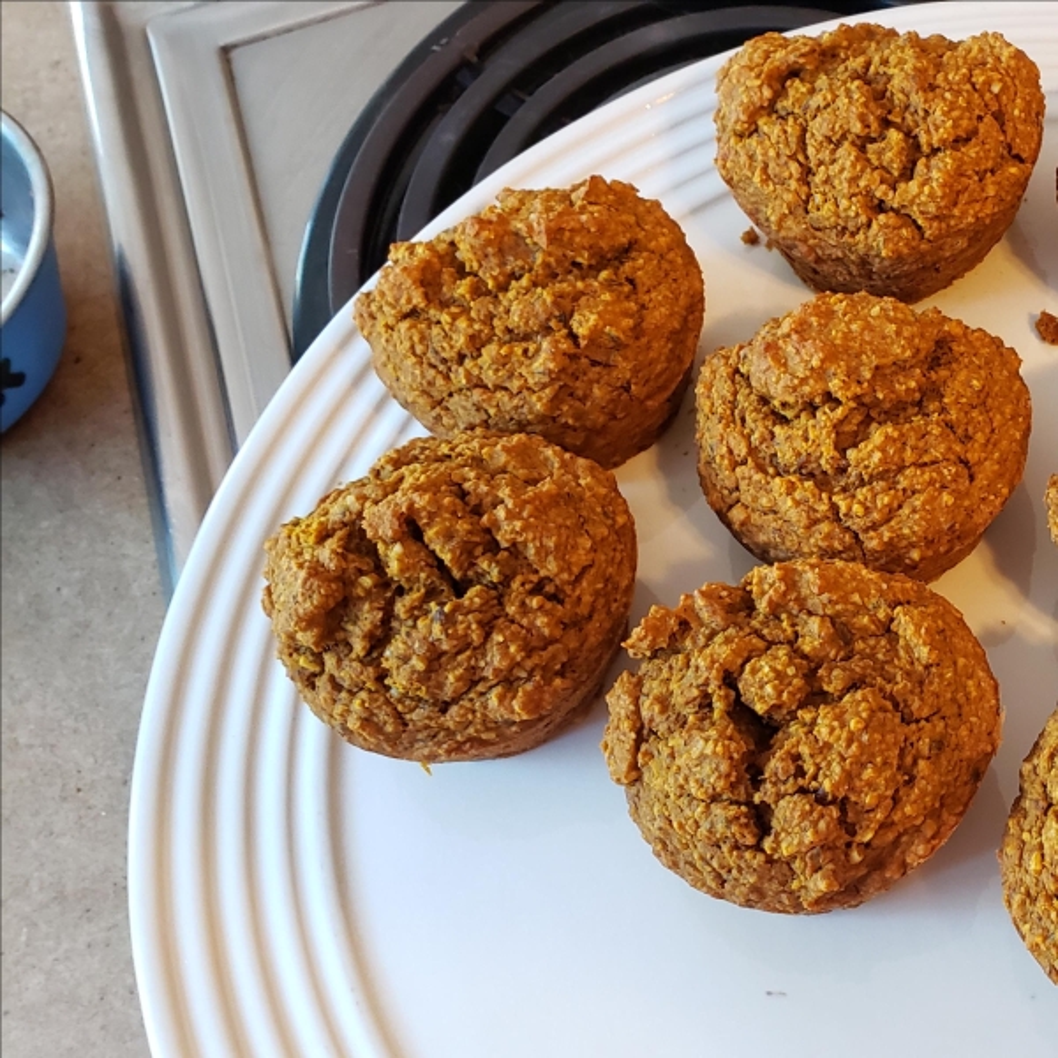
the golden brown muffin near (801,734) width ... 7.0 cm
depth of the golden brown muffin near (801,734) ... 31.0 cm
